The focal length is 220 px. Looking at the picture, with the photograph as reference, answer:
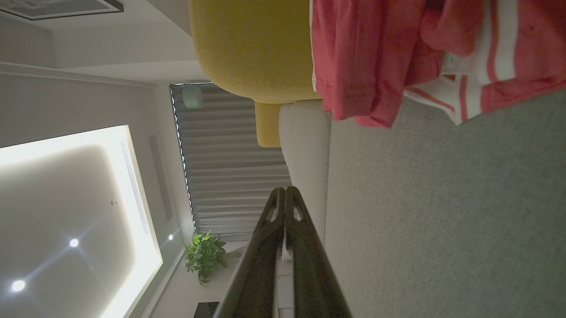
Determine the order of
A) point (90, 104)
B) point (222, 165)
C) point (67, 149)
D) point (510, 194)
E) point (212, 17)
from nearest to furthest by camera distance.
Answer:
point (510, 194) → point (212, 17) → point (67, 149) → point (90, 104) → point (222, 165)

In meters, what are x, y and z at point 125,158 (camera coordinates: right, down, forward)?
(-2.018, -0.233, 2.741)

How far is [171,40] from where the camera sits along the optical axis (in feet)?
5.370

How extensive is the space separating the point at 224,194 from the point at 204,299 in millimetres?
1779

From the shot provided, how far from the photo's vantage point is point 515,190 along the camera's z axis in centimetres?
10.3

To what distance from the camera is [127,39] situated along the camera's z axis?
1.620 meters

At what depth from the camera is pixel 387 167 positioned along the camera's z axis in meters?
0.206

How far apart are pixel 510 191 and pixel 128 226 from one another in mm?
3451

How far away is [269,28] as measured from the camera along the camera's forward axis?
1.512ft

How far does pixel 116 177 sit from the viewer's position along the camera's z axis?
2.583 metres

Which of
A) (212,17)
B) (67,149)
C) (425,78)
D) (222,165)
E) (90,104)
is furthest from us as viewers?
(222,165)

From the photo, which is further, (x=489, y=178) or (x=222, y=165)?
(x=222, y=165)

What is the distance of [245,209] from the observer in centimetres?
429.1

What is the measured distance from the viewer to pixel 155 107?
362.7 cm

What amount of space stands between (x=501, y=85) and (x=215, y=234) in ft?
15.361

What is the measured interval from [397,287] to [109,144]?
3.169 metres

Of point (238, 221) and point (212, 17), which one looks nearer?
point (212, 17)

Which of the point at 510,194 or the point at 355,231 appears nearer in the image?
the point at 510,194

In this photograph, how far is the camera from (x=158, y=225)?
3.666 metres

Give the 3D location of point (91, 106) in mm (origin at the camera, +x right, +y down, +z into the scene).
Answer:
(-2102, -768, 2315)

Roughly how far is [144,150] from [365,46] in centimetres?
388.6

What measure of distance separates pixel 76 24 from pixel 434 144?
2.412 m

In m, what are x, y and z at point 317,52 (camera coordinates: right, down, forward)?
(0.034, -0.124, 0.216)
